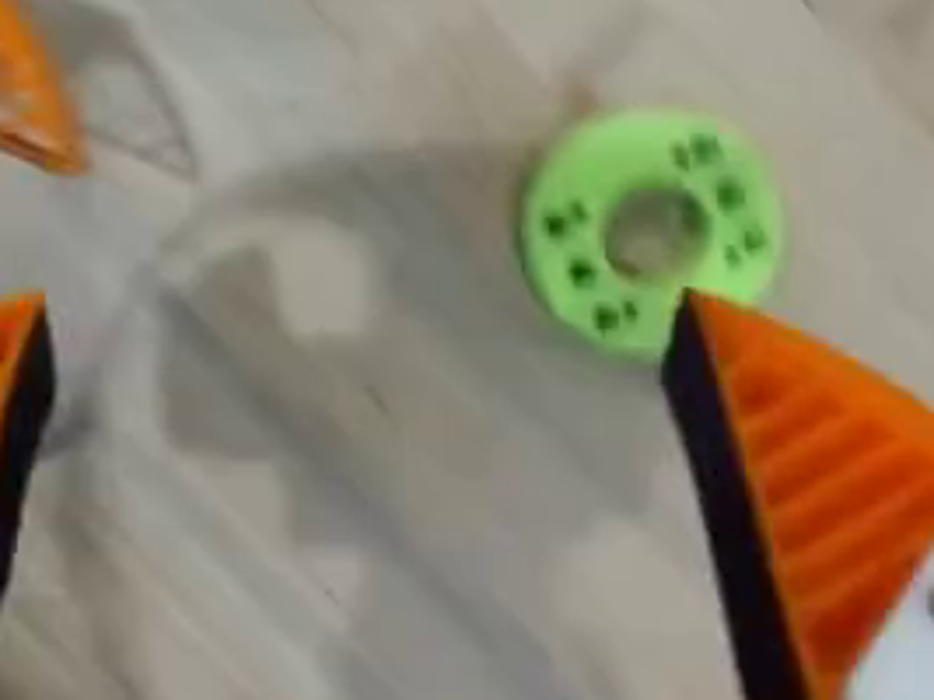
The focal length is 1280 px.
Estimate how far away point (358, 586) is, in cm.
47.5
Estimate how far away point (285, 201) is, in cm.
46.3
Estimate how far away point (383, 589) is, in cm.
47.5
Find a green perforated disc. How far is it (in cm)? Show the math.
Position in the image: (648, 211)
Edges: (534, 283), (761, 166)
Size in pixels = sqrt((761 - 534)^2 + (283 - 166)^2) = 255 px
Actual size: about 8.8 cm
Distance = focal length * actual size / size in pixels = 1280 * 8.8 / 255 = 44.2 cm
